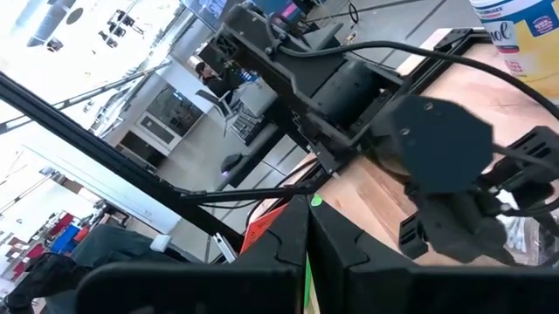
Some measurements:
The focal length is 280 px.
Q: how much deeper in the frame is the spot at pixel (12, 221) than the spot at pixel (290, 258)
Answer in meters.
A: roughly 4.15 metres
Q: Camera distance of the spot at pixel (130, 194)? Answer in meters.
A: roughly 4.20 metres
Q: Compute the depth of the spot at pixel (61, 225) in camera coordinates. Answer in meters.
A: roughly 4.47 metres
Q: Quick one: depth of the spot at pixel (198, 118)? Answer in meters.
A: roughly 5.11 metres
